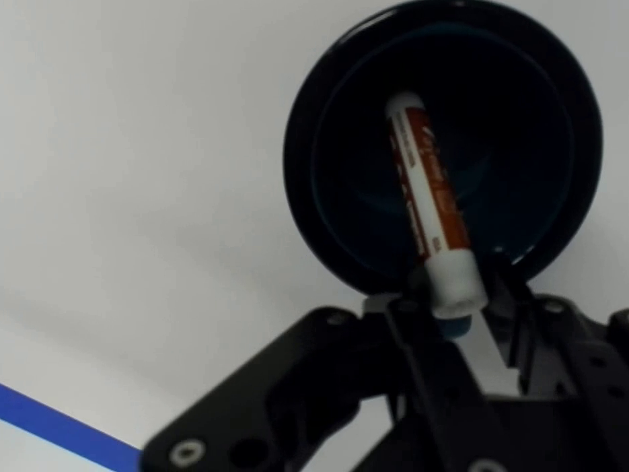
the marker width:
1.6 centimetres.
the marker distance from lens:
17.1 centimetres.
